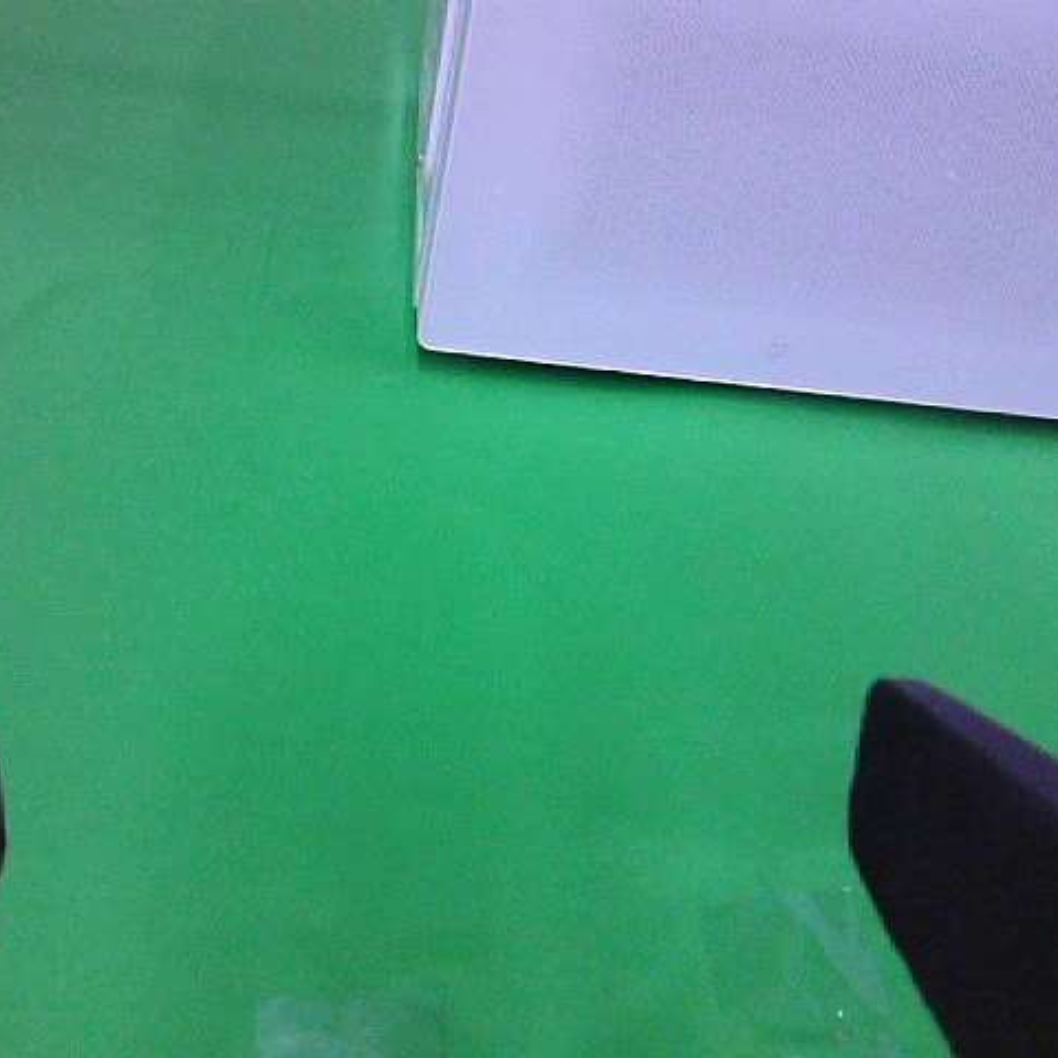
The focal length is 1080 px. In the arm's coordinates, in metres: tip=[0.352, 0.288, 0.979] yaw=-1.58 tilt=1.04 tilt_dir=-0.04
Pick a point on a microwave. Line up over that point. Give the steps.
Microwave: pixel (790, 199)
Where the gripper would land: (379, 1049)
Offset right in the image ≈ 0.112 m
Offset up in the image ≈ 0.214 m
Image right, in the arm's axes = (cos(yaw), sin(yaw)) = (cos(-1.58), sin(-1.58)) = (-0.009, -1.000)
Image up, in the arm's axes = (-sin(yaw), cos(yaw)) = (1.000, -0.009)
Move = offset right × image right + offset up × image up = 0.112 × (-0.009, -1.000) + 0.214 × (1.000, -0.009) = (0.213, -0.114) m
Goal = tip + move = (0.352, 0.288) + (0.213, -0.114) = (0.565, 0.174) m
Distance to move = √(0.213² + (-0.114)²) = 0.242 m
Lined up before moving (within 0.02 m)? 0.242 ≥ 0.02, so no
